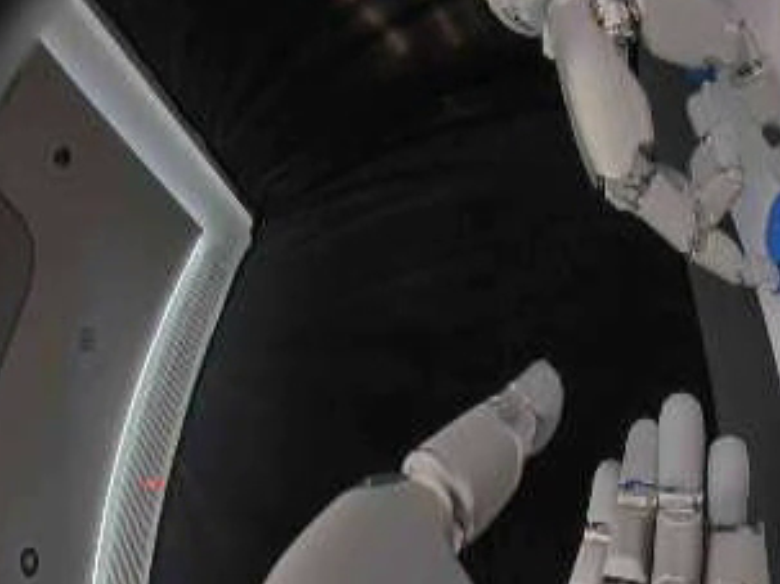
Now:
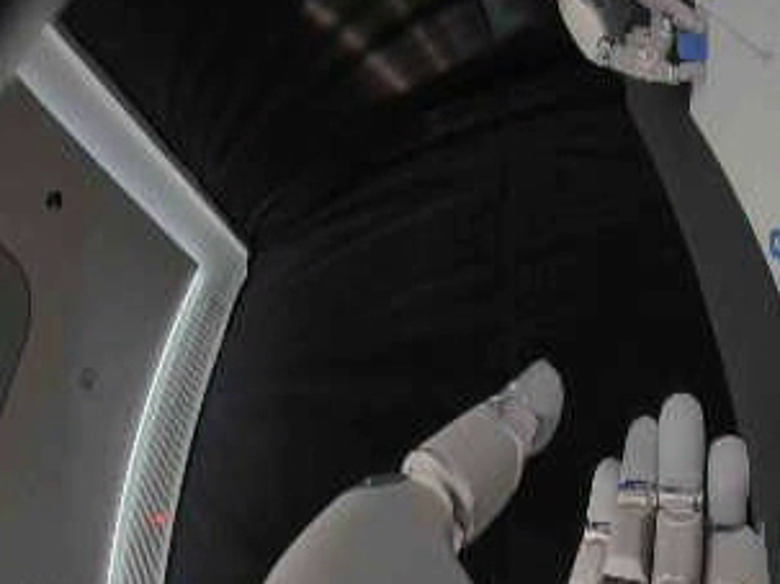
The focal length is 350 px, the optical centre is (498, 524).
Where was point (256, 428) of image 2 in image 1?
[252, 400]
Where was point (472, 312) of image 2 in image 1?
[472, 303]
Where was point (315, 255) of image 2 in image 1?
[319, 232]
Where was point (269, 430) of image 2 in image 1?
[265, 404]
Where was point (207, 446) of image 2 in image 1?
[202, 415]
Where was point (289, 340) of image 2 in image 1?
[289, 315]
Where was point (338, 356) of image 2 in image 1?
[337, 335]
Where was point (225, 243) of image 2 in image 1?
[230, 210]
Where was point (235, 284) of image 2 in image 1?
[238, 253]
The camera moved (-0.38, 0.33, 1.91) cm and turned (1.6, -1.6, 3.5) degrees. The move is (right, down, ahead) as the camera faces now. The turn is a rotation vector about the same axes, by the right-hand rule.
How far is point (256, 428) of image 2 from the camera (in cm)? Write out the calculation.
Same point in image 1: (252, 400)
Lens distortion: too large to triangulate
Estimated depth ≈ 103.6 cm
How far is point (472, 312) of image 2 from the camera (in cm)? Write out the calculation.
Same point in image 1: (472, 303)
Lens distortion: too large to triangulate
Estimated depth ≈ 79.5 cm
